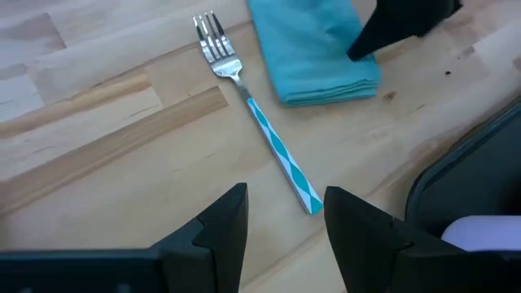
With respect to the picture, does the whole fork at pixel 278,146 head down or up to reach the napkin at pixel 313,53? -> Up
Say the gripper slides left. Does it end up farther from the napkin at pixel 313,53? Return a boolean. -> True
Moving 22 cm along the pointing direction, do the gripper's fingertips overshoot the whole fork at pixel 278,146? Return a boolean. -> True
